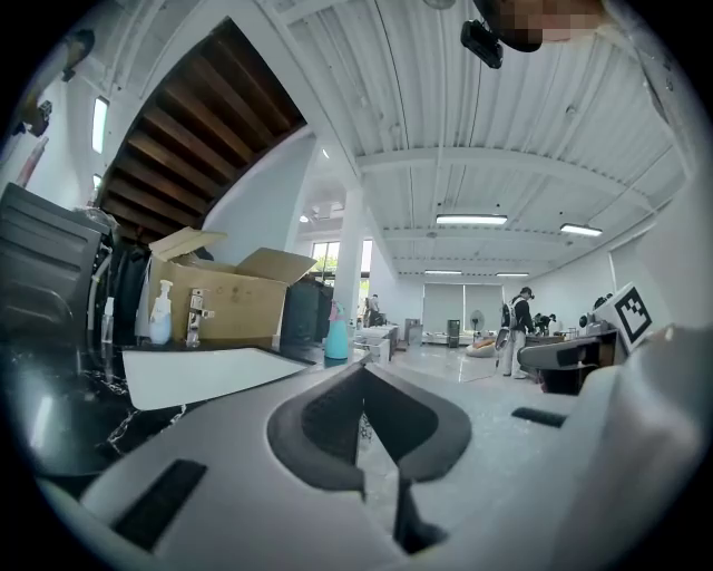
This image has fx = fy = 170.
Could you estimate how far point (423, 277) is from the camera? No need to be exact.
5.52 meters
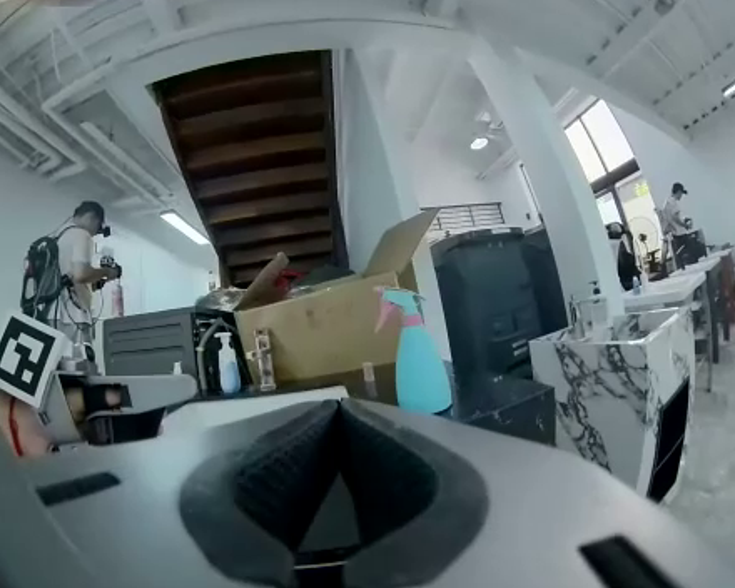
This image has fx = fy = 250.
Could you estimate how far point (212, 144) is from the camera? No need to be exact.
1.56 meters
